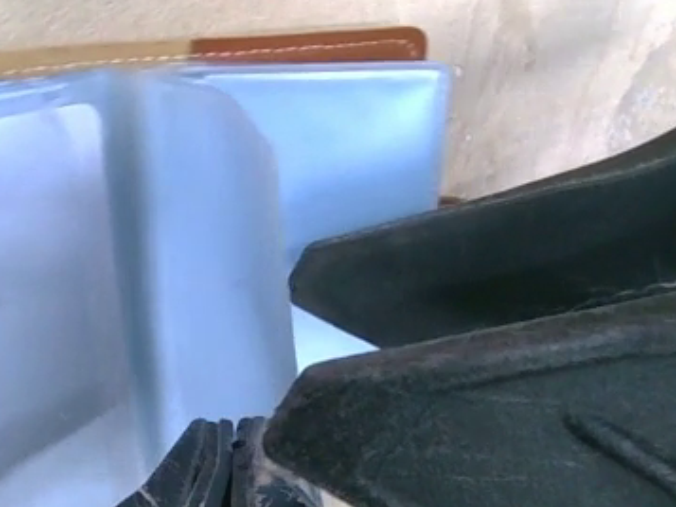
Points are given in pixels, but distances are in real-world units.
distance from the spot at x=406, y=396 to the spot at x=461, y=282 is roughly 63 millimetres
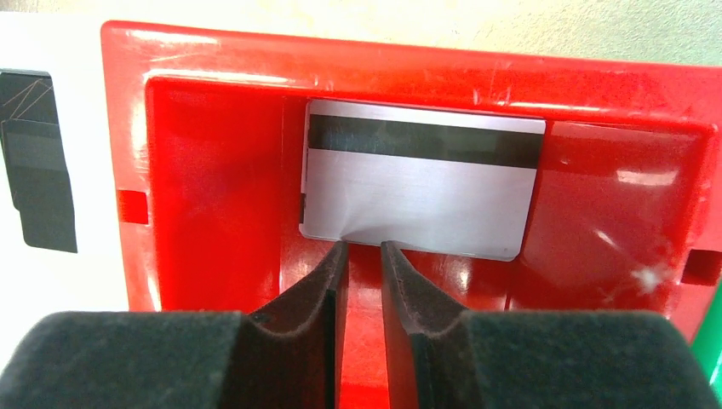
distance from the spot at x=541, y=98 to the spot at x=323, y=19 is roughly 93 millimetres
